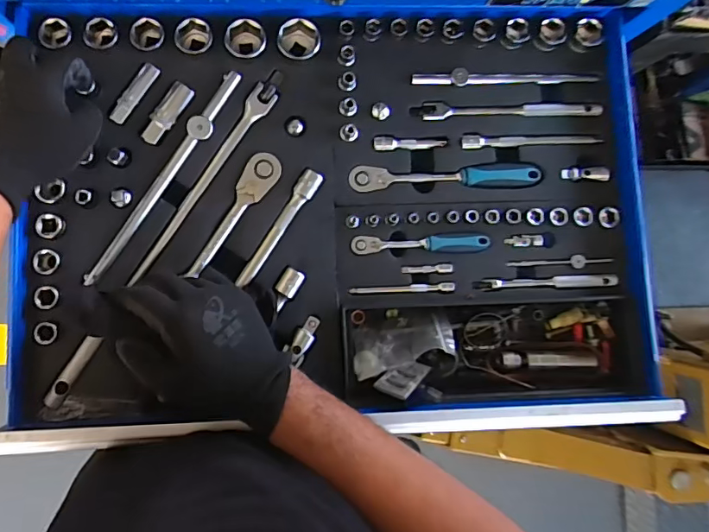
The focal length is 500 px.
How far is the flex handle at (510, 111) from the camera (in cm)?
50.5
